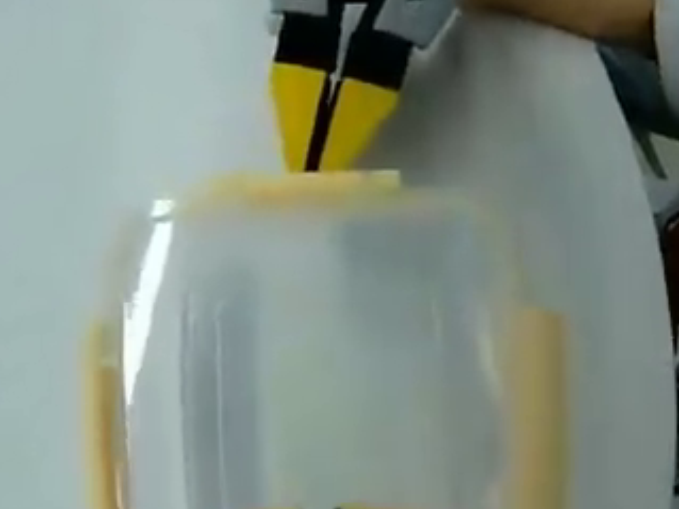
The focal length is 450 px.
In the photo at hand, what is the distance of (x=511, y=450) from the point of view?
0.19m

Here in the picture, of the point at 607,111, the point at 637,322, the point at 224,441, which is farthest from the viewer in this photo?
the point at 607,111

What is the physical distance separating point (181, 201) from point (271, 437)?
0.414 feet

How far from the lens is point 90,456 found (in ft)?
0.60

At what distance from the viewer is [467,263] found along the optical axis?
0.22 meters

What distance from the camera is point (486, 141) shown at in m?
0.24

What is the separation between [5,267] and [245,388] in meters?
0.16

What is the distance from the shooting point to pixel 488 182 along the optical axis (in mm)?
233

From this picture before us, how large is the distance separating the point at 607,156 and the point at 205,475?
0.29 m

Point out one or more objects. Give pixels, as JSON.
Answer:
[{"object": "yellow latch", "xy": [299, 188]}, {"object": "clear plastic storage box", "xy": [313, 409]}]

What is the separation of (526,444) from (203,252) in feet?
0.62

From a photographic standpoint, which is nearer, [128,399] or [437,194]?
[128,399]

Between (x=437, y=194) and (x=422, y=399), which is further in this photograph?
(x=437, y=194)

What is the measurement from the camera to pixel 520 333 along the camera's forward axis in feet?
0.69

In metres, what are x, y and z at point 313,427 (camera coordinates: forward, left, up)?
(0.194, 0.011, -0.078)

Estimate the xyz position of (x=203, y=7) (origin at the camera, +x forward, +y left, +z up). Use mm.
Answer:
(262, 88, 170)

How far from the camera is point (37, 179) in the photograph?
223 mm

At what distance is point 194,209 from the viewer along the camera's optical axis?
22.0 cm
